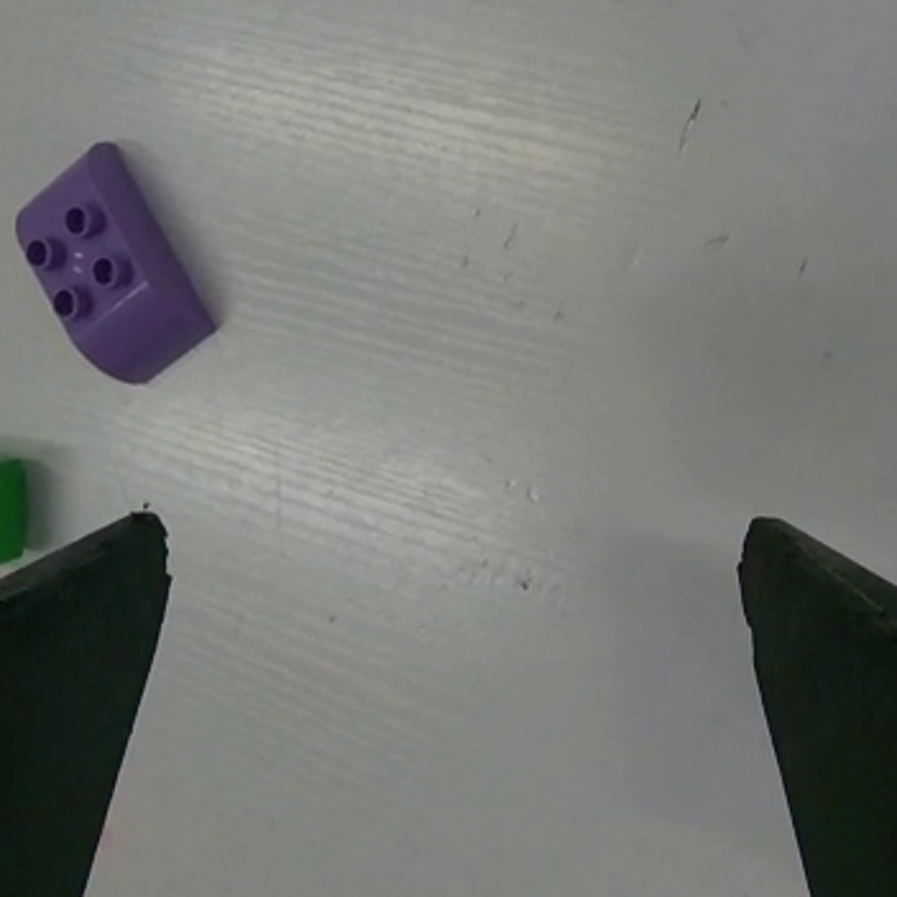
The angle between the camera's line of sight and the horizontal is 67 degrees.
